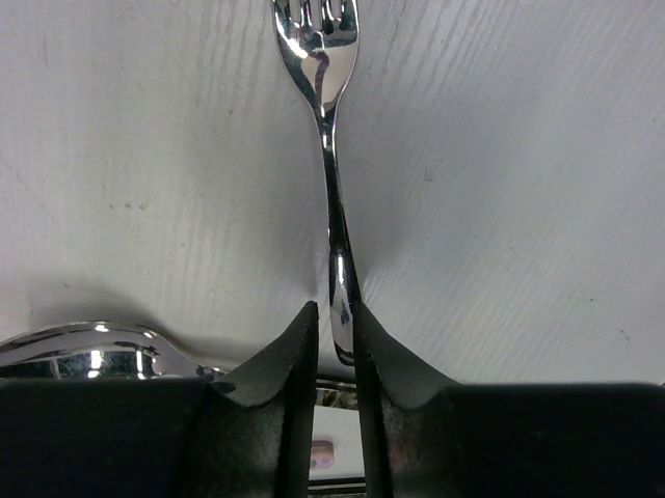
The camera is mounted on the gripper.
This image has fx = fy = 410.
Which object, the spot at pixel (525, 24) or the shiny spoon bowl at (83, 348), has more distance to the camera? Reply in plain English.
Between the spot at pixel (525, 24) and the shiny spoon bowl at (83, 348), the more distant from the lens is the shiny spoon bowl at (83, 348).
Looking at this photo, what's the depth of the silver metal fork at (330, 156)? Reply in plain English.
Looking through the camera, the silver metal fork at (330, 156) is about 128 millimetres away.
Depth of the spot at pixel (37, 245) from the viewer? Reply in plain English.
The spot at pixel (37, 245) has a depth from the camera of 143 millimetres.
